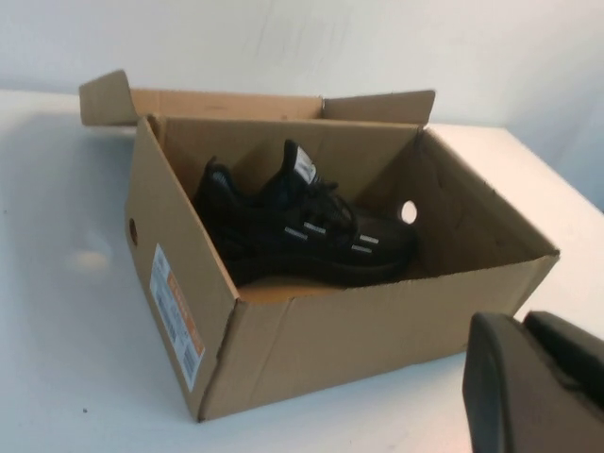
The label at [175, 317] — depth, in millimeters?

430 millimeters

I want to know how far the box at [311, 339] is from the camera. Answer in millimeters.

400 millimeters

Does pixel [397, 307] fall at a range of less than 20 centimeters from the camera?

No

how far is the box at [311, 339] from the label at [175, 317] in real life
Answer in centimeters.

10.7 centimeters

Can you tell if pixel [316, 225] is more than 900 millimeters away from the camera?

No

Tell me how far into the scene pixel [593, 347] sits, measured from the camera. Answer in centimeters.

9.6 centimeters

